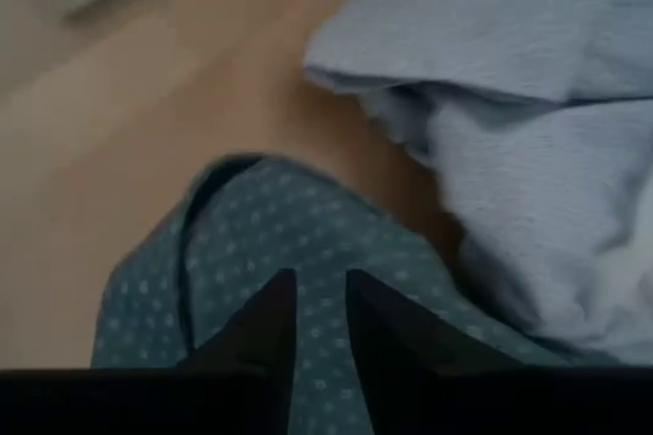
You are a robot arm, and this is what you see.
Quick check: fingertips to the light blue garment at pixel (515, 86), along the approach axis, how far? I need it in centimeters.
roughly 6 centimeters
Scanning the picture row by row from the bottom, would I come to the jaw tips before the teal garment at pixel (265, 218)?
yes
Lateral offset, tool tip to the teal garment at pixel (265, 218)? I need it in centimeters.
2 centimeters to the left
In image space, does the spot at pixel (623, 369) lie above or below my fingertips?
below
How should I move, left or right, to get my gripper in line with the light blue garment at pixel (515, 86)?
right
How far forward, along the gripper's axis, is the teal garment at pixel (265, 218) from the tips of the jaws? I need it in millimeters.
roughly 40 millimeters
